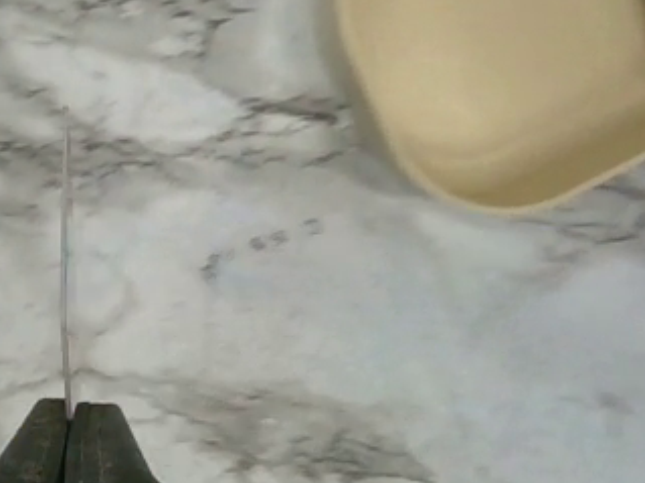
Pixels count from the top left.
Which sits in front relative to the camera, pixel (x=522, y=207) or pixel (x=498, y=362)?
Pixel (x=522, y=207) is nearer the lens.
Need depth of pixel (x=486, y=263) from the camera.
Maybe 0.314 m.
Estimate depth: pixel (x=120, y=146).
It's about 0.283 m away.
depth from camera for pixel (x=106, y=39)
Roughly 0.277 m.
Estimate the distance from the camera to pixel (x=1, y=362).
Estimated at 0.284 m.
Say the depth of pixel (x=639, y=195).
It's roughly 0.321 m from the lens.
